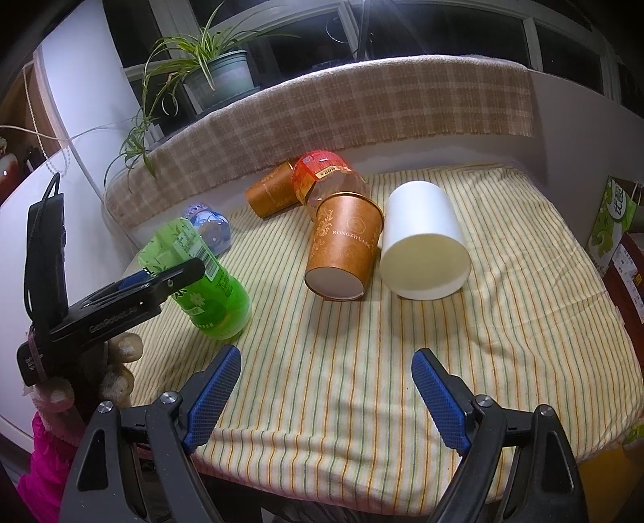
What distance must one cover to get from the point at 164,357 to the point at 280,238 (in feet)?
0.739

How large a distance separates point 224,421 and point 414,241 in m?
0.215

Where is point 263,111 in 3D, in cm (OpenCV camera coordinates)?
(-9.4, -25.7, 30.8)

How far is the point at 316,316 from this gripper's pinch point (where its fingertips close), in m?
0.103

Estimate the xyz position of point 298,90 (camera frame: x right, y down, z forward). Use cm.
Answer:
(-3.9, -27.5, 28.3)

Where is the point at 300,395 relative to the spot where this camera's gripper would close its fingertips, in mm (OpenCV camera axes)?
(-20, 57, 54)

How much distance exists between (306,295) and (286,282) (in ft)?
0.114

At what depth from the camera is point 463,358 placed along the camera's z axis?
0.162 meters

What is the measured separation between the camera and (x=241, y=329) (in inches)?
9.51

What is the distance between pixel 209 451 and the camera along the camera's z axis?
0.159 metres

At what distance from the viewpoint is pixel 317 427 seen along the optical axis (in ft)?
0.528

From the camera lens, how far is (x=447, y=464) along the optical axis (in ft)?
0.375

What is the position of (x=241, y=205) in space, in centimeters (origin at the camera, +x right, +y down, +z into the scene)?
(-16.1, -14.3, 44.8)

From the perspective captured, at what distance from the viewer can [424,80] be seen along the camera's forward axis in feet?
0.806

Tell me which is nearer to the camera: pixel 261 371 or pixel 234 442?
pixel 234 442

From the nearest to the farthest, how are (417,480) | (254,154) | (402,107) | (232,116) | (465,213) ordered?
1. (417,480)
2. (465,213)
3. (402,107)
4. (232,116)
5. (254,154)

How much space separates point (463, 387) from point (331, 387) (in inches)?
4.86

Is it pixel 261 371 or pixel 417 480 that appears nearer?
pixel 417 480

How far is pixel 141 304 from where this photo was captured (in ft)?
0.400

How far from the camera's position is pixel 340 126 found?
32.5cm

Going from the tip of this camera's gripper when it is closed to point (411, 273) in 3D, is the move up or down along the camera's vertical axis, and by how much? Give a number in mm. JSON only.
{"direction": "up", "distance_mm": 41}

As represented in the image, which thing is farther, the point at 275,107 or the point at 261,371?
the point at 275,107

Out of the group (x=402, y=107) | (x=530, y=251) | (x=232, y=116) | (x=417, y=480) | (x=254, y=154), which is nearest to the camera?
(x=417, y=480)

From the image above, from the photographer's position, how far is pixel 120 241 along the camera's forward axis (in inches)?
19.95

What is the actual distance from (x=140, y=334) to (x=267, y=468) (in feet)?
0.947

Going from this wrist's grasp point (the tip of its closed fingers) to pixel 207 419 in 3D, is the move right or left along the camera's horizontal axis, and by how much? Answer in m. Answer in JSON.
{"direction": "left", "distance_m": 0.043}

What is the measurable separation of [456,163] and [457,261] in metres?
0.275
